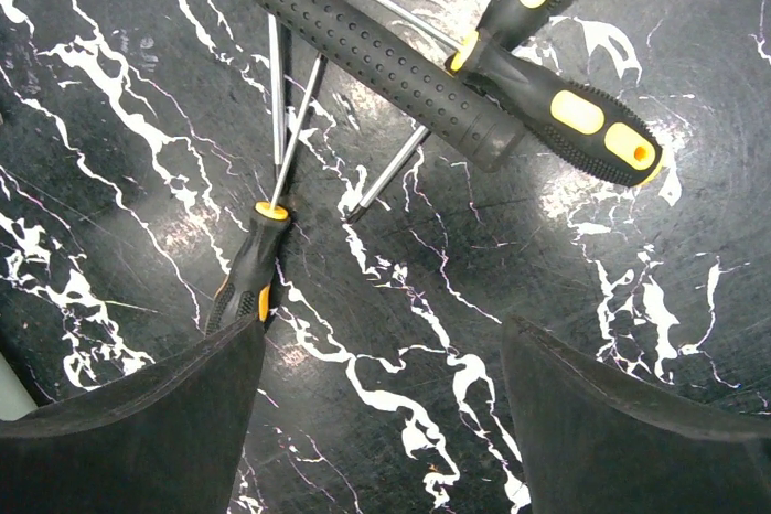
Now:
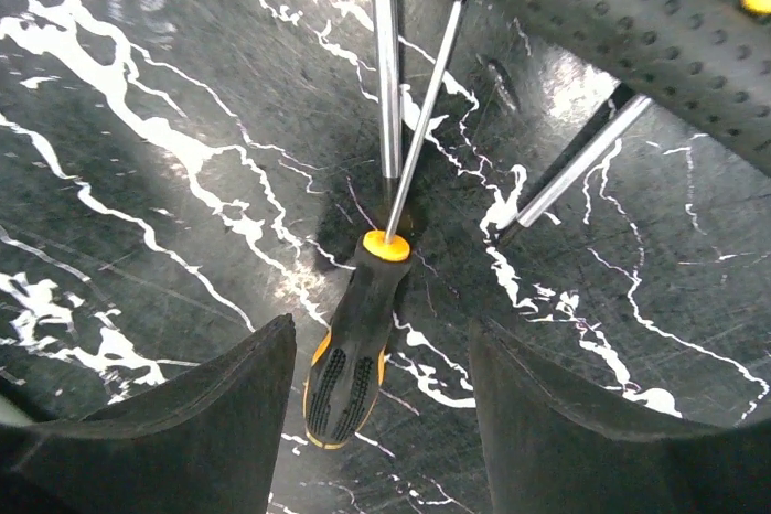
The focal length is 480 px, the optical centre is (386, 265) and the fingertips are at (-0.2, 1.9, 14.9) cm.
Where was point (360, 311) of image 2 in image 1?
[248, 254]
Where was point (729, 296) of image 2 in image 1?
[509, 275]
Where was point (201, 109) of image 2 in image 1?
[166, 111]
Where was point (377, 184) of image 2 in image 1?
[272, 171]
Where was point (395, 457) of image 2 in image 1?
[278, 408]
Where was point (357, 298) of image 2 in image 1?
[247, 244]
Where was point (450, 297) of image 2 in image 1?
[319, 261]
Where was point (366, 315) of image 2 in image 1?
[252, 258]
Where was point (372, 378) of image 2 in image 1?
[252, 309]
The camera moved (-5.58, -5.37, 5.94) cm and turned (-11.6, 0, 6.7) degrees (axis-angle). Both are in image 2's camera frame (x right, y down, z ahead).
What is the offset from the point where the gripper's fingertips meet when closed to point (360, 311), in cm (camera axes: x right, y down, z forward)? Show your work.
Match in image 1: (248, 254)
Lens distortion: small
With the camera's turn undone = (248, 254) rotated by (11.6, 0, -6.7) degrees = (239, 172)
Disparity in y = 172 - 311 = -139 px
Pixels from centre = 172 - 265 = -93 px
Depth = (focal length × move down - pixels from centre × move ahead) / disparity = (480 × (-5.37) - (-93) × 5.94) / (-139) = (-2577.6 - (-552.42)) / (-139) = -2025.18 / (-139) = 14.6 cm
Right of the camera = (x - centre x) × depth / focal length = (360 - 386) × 14.6 / 480 = -0.8 cm
Down from the camera = (y - centre y) × depth / focal length = (311 - 265) × 14.6 / 480 = 1.4 cm
Offset = (right, down, depth) - fingertips = (-0.8, 1.4, 14.6) - (-0.2, 1.9, 14.9) = (-0.6, -0.5, -0.3) cm
Would the fingertips close on that exact spot? yes
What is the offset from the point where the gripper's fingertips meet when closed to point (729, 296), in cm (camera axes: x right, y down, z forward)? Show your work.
Match in image 1: (509, 275)
Lens distortion: small
With the camera's turn undone = (509, 275) rotated by (11.6, 0, -6.7) degrees = (506, 162)
Disparity in x = 506 - 729 = -223 px
Pixels from centre = 506 - 386 = 120 px
Depth = (focal length × move right - pixels from centre × move ahead) / disparity = (480 × (-5.58) - 120 × 5.94) / (-223) = (-2678.4 - 712.8) / (-223) = -3391.2 / (-223) = 15.2 cm
Right of the camera = (x - centre x) × depth / focal length = (729 - 386) × 15.2 / 480 = 10.9 cm
Down from the camera = (y - centre y) × depth / focal length = (296 - 265) × 15.2 / 480 = 1.0 cm
Offset = (right, down, depth) - fingertips = (10.9, 1.0, 15.2) - (-0.2, 1.9, 14.9) = (11.1, -0.9, 0.3) cm
Would the fingertips close on that exact spot? no
